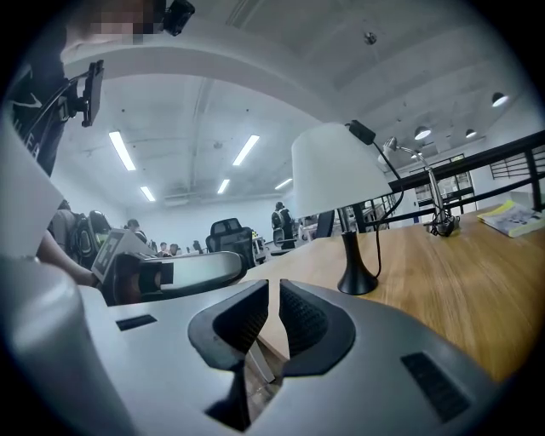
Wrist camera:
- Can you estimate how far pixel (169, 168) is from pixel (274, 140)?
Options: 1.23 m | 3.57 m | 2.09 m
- 3.57 m
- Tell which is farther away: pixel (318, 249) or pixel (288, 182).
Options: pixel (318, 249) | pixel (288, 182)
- pixel (288, 182)
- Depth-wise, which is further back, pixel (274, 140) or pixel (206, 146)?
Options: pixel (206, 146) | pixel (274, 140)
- pixel (274, 140)
